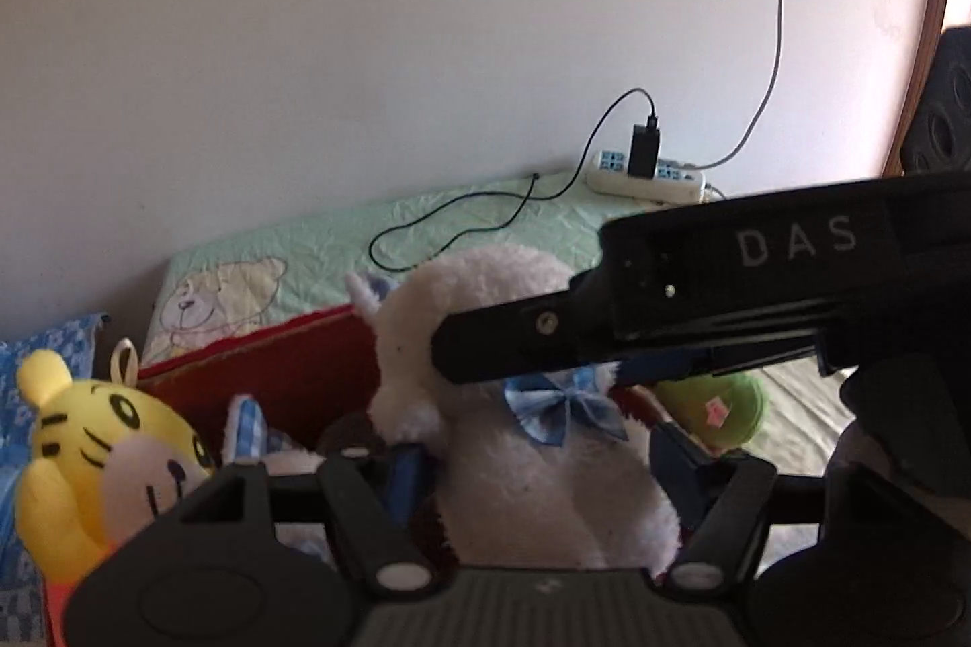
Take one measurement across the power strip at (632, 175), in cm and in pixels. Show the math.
True size: about 16.5 cm
Edge pixels: (588, 169), (704, 186)
Size in pixels = sqrt((704 - 588)^2 + (186 - 169)^2) = 117 px
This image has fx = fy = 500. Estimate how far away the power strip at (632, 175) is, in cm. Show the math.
Depth = focal length * true size / size in pixels = 500 * 16.5 / 117 = 70.5 cm
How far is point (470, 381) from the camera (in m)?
0.121
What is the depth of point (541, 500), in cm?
12.3
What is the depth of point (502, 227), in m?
0.593
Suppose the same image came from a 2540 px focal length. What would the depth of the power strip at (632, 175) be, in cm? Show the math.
Depth = focal length * true size / size in pixels = 2540 * 16.5 / 117 = 358.2 cm
